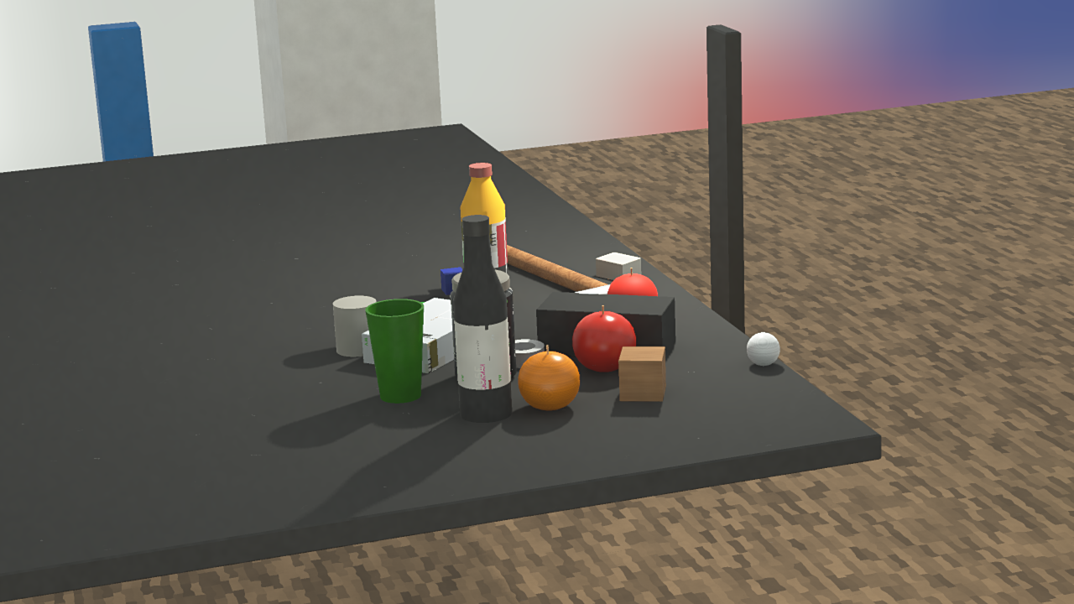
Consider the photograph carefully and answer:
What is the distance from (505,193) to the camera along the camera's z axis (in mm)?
3234

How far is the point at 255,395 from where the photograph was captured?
2.35 metres

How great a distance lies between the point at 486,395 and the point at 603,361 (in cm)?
18.7

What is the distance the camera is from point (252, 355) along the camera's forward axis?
2.50 meters

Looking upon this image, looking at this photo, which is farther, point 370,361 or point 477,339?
point 370,361

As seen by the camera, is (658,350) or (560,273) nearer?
(658,350)

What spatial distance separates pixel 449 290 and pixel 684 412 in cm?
56.9

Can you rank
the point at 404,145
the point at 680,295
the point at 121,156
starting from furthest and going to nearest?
the point at 121,156
the point at 404,145
the point at 680,295

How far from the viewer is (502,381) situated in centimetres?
222.5

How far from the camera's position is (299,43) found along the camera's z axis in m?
5.30

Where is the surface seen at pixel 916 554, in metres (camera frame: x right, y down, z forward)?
(0.722, 0.481, 3.757)

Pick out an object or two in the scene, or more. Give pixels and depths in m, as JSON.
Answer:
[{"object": "cube", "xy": [642, 373], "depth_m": 2.264}, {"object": "cylinder", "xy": [351, 324], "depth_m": 2.460}]

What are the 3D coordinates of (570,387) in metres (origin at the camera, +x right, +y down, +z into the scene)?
(0.037, 0.097, 2.234)

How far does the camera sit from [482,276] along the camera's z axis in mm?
2191

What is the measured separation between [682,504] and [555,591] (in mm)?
464

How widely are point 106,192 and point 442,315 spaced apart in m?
1.08

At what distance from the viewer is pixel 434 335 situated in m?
2.41

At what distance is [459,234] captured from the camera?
118.26 inches
